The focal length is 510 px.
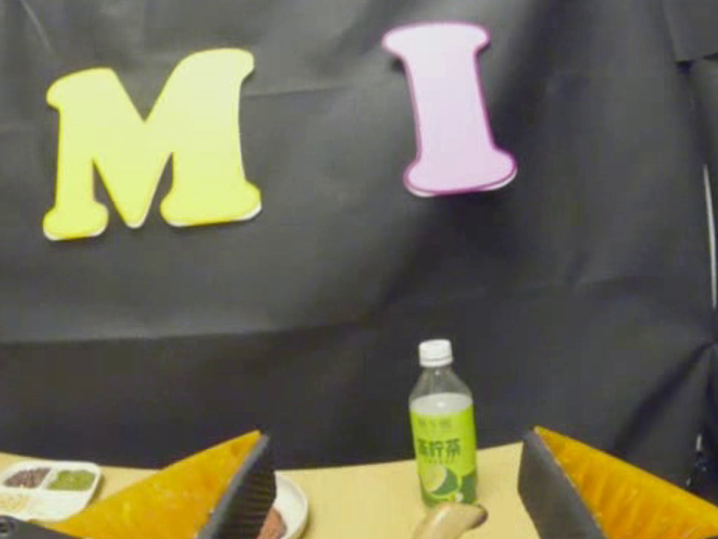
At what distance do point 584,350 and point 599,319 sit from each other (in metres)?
0.063

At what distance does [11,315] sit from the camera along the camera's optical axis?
0.673 m

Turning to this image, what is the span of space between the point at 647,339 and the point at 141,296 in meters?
0.822

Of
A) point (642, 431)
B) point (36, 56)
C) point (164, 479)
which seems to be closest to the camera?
point (164, 479)

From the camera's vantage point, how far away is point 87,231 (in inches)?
27.36

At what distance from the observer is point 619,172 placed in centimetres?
72.1

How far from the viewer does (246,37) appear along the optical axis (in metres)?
0.713

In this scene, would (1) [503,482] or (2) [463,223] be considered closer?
(1) [503,482]

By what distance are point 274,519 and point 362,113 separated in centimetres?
62.4

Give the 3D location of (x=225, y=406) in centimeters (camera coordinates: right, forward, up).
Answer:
(-20.6, 71.3, -23.7)

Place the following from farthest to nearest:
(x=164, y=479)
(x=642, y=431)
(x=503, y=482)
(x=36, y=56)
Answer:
(x=642, y=431)
(x=36, y=56)
(x=503, y=482)
(x=164, y=479)

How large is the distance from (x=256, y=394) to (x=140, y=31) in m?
0.699

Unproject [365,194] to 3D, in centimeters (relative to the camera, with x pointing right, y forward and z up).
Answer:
(0.9, 71.0, 12.3)

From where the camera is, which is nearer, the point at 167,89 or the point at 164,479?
the point at 164,479

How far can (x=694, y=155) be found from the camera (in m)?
0.707

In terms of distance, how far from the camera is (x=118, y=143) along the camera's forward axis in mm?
699

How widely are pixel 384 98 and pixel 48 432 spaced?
83.9cm

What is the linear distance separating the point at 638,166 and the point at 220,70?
70.8 centimetres

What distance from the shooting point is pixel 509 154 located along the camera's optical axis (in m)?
0.714

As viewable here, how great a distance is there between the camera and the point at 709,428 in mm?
733

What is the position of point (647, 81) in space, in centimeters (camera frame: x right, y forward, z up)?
(50.3, 70.6, 37.3)

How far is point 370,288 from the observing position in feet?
2.339
